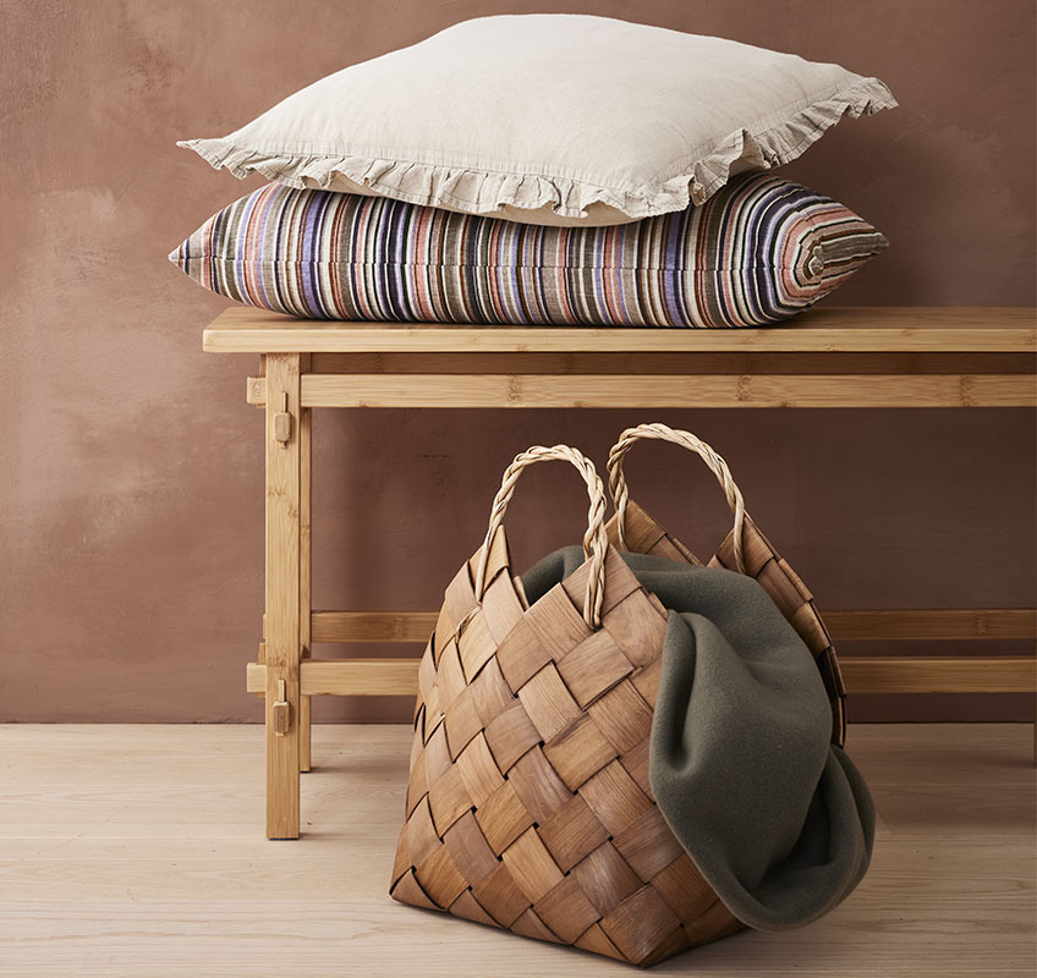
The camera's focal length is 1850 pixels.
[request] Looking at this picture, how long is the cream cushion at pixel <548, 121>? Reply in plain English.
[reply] About 61 centimeters.
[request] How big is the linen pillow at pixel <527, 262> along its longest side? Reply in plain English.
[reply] It measures roughly 62 centimeters.
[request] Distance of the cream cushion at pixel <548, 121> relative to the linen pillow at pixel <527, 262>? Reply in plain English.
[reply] Around 13 centimeters, point to point.
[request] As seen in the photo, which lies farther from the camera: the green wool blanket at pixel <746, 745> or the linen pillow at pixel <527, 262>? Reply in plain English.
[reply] Probably the linen pillow.
